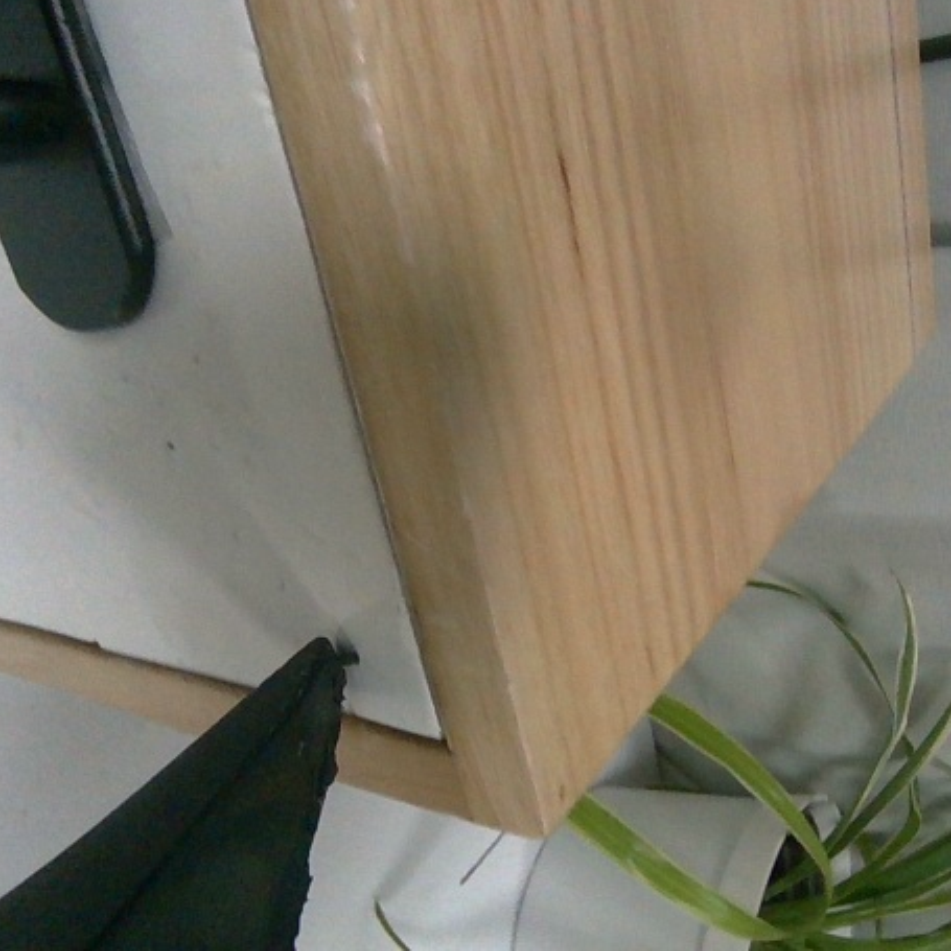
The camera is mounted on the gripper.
Input: Tell me whether the green plant at pixel <908, 876> is left or right of the end effector.
Output: Pretty sure it's right.
Input: What's the tool-frame vertical offset between the gripper's line and the green plant at pixel <908, 876> in cm?
Output: 31.4 cm down in the wrist view.
Input: How far should I advance the hand so its fingertips are level with the green plant at pixel <908, 876> in cm?
Output: 17.5 cm.
